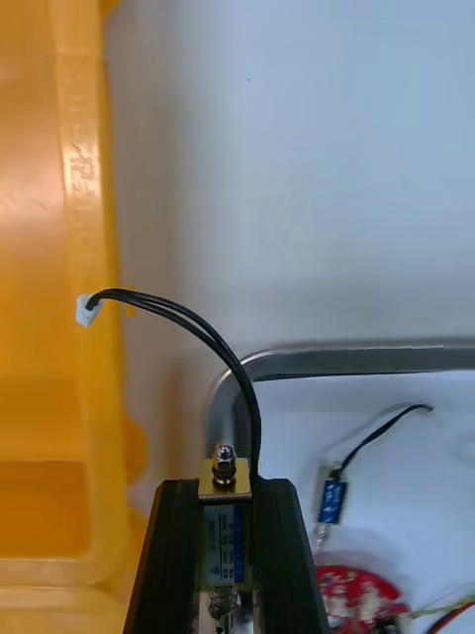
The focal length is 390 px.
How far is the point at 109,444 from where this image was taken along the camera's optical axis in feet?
0.52

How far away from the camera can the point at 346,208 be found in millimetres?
202

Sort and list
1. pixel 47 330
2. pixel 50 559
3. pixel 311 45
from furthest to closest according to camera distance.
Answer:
pixel 47 330 > pixel 311 45 > pixel 50 559

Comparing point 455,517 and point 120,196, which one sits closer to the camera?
point 120,196

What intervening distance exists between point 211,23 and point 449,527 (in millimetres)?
310

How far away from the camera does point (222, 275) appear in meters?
0.21

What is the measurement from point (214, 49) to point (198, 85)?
19mm

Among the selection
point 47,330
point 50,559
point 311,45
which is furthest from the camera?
point 47,330

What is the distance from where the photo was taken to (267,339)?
0.22m

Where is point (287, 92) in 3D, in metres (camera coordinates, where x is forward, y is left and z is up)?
(0.193, -0.030, 0.107)

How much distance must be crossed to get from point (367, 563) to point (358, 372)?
126 millimetres

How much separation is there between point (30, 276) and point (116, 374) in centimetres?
9.5

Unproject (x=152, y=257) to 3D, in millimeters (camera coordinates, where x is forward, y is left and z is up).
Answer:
(210, 40, 27)

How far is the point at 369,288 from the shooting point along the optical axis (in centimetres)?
21.0

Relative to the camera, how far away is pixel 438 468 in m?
0.23

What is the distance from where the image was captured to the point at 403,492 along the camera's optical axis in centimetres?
22.9

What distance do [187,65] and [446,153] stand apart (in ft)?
0.45

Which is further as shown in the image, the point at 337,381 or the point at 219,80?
the point at 337,381

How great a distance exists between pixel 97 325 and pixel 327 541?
196 mm

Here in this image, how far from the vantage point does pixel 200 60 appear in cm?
19.1

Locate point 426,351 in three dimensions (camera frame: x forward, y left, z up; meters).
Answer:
(0.213, -0.109, -0.024)

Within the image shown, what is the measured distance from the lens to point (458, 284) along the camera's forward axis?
0.683 ft

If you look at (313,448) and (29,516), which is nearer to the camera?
(29,516)
